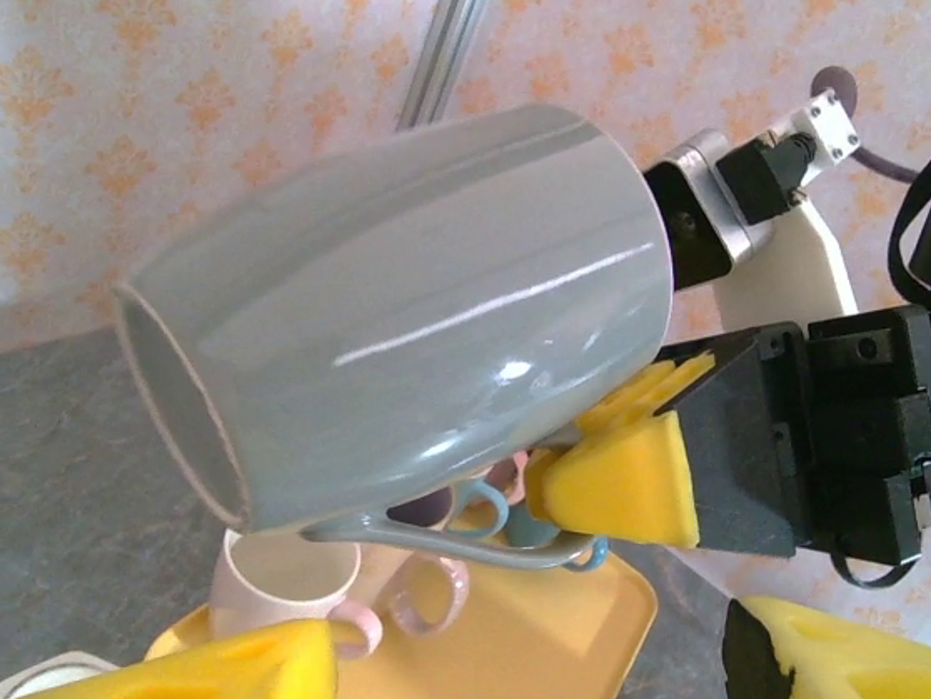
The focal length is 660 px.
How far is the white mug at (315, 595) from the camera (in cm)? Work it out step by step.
Physical span ≈ 15.9 cm
Edge pixels: (214, 579), (454, 617)
Apparent span = √((454 - 214)² + (617 - 579)²) = 243 px
Depth = focal length · physical span / apparent span = 660 · 15.9 / 243 = 43.2 cm
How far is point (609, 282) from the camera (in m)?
0.13
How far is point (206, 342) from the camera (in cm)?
10.0
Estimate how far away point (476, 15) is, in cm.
73.0
